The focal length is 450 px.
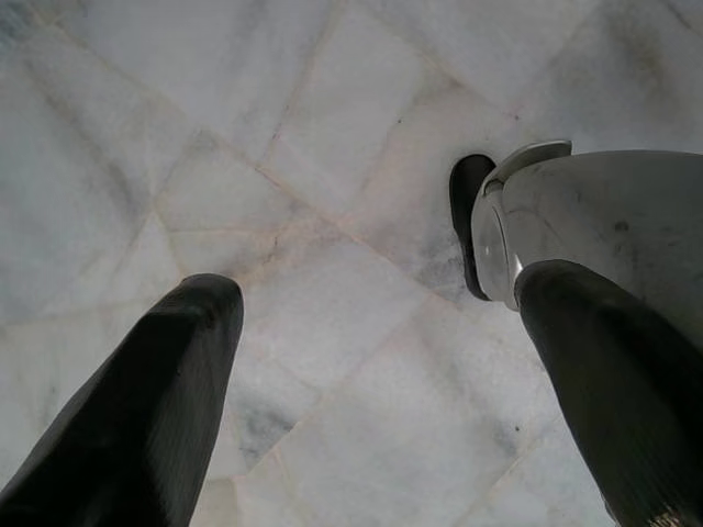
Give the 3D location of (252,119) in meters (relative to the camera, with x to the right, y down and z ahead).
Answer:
(-0.142, -0.196, 0.605)

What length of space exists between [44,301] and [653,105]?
0.90m

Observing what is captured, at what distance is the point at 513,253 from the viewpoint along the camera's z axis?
9.99 inches

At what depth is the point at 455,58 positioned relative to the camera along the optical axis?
1.844ft

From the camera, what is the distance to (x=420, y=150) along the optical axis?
58.9 centimetres

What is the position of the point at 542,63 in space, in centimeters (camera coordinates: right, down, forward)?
(22.9, -24.9, 55.2)

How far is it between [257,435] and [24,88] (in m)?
0.61

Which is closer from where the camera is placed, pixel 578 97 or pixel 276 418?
pixel 578 97

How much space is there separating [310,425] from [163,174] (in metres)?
0.42

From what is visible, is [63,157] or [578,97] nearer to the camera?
[578,97]

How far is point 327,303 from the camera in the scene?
642 mm

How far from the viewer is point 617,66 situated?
1.781 feet

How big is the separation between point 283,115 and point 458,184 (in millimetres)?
249

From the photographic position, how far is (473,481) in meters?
0.65

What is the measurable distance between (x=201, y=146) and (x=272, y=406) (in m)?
0.39

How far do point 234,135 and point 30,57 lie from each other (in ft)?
1.04

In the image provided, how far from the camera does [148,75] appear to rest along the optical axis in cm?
61.0

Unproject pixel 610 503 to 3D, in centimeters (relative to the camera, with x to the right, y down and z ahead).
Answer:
(4.2, 4.0, 7.4)

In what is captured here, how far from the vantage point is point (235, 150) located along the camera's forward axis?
2.019ft

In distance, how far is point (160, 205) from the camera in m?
0.64
